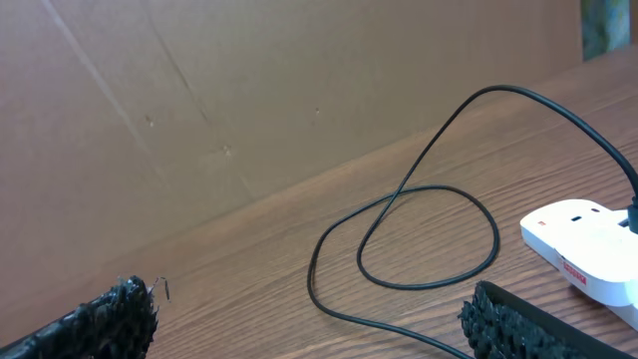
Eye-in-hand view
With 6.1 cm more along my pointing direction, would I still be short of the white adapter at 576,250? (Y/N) Y
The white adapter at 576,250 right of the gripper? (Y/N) Y
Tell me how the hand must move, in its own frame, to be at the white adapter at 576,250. right: 18.1 cm, down: 6.8 cm and forward: 11.2 cm
